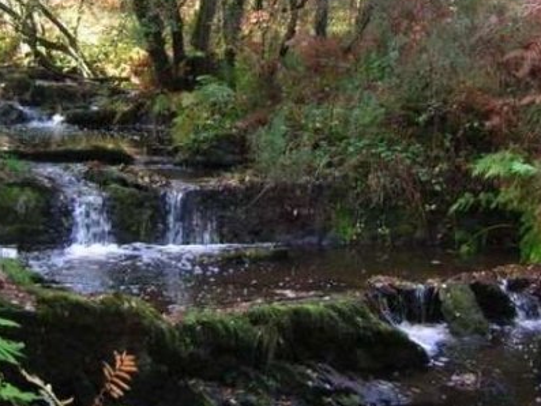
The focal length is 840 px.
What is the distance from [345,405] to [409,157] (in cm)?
574

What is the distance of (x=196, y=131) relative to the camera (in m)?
14.5

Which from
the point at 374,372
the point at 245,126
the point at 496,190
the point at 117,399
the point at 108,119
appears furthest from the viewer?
the point at 108,119

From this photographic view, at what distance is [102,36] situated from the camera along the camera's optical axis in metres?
21.2

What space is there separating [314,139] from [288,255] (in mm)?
2565

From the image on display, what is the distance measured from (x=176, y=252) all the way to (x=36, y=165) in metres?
3.17

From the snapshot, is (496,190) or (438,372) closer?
(438,372)

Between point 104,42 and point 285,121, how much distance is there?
945 cm

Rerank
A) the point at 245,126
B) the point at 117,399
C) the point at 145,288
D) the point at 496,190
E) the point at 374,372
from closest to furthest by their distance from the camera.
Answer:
1. the point at 117,399
2. the point at 374,372
3. the point at 145,288
4. the point at 496,190
5. the point at 245,126

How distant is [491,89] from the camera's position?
38.6 ft

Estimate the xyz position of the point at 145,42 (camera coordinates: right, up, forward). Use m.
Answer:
(-2.48, 3.17, 16.53)

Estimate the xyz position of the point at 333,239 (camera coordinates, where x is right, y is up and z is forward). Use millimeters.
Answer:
(870, -501, 11675)

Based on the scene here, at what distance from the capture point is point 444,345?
8.23m

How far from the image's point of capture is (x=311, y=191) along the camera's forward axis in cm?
1191

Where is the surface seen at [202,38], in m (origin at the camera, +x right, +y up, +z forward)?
(-1.44, 3.48, 17.70)

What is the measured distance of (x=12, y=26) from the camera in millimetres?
20420

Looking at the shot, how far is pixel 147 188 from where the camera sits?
38.9ft

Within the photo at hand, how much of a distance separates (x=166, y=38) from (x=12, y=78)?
412 cm

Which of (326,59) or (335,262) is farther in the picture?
(326,59)

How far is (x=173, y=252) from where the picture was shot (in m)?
11.0

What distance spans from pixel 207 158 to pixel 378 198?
3.42 meters

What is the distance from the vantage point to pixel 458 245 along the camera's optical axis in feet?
37.3

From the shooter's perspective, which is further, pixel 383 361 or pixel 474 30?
pixel 474 30
